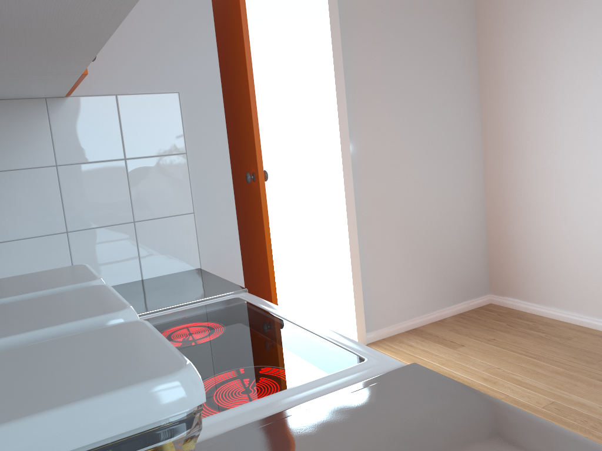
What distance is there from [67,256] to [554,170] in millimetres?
2791

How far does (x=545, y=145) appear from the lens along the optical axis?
314 centimetres

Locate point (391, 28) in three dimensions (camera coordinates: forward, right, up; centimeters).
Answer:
(310, 63, 114)

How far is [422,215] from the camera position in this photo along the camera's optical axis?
332cm

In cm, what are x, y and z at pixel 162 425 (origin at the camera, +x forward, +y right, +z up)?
(19, -5, -8)

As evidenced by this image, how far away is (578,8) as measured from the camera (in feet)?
9.32

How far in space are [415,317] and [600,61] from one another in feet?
5.88

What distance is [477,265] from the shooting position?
3598 mm

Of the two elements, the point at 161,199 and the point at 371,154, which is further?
the point at 371,154

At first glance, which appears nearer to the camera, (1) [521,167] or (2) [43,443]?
(2) [43,443]

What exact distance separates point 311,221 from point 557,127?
1355 centimetres

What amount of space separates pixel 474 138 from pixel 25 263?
295cm

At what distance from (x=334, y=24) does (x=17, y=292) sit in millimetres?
2787

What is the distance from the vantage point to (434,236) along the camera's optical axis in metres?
3.38

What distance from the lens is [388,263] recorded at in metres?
3.22

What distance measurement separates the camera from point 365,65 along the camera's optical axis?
9.95ft

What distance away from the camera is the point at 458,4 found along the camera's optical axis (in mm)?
3352

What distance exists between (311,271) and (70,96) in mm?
8525

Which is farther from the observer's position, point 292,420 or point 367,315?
point 367,315

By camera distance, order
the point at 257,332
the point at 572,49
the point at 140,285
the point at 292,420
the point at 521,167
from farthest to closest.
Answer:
the point at 521,167, the point at 572,49, the point at 140,285, the point at 257,332, the point at 292,420

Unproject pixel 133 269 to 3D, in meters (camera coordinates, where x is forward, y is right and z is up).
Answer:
(1.56, -0.45, -0.15)

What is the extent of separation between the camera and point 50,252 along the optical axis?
144cm

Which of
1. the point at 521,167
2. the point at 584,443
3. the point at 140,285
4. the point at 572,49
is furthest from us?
the point at 521,167
